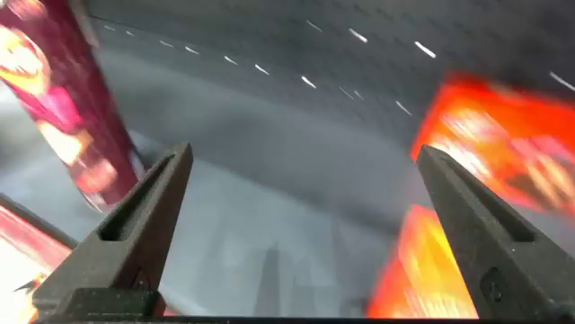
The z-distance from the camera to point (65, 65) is 20.9 centimetres.
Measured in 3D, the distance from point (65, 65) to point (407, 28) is 32.1 centimetres.
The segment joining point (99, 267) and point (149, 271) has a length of 1.7 centimetres.
